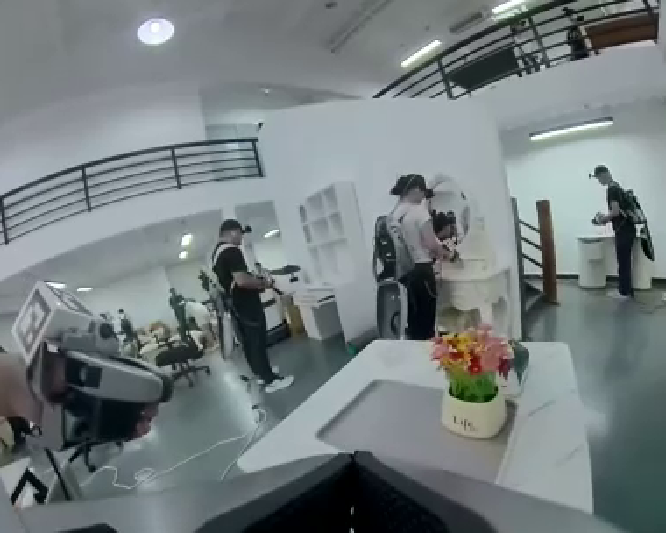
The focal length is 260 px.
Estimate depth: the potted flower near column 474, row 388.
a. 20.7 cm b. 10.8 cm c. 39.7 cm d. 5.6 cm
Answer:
c. 39.7 cm
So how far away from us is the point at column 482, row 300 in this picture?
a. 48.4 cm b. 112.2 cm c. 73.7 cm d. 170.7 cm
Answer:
d. 170.7 cm
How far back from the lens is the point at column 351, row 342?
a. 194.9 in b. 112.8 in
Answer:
b. 112.8 in
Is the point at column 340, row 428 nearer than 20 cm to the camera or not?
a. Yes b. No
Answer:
b. No
